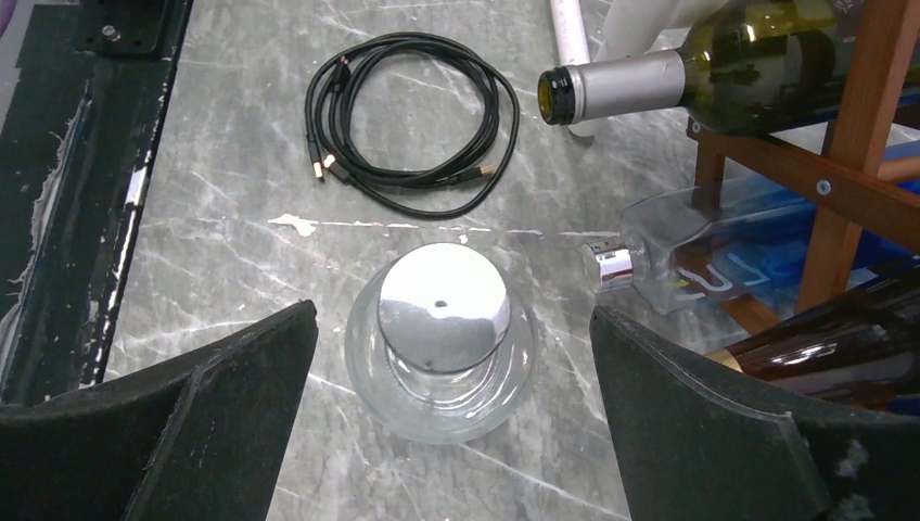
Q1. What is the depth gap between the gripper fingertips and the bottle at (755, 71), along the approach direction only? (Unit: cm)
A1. About 13.8 cm.

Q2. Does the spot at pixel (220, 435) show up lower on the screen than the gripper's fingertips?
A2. Yes.

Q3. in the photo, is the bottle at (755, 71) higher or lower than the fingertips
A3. Higher.

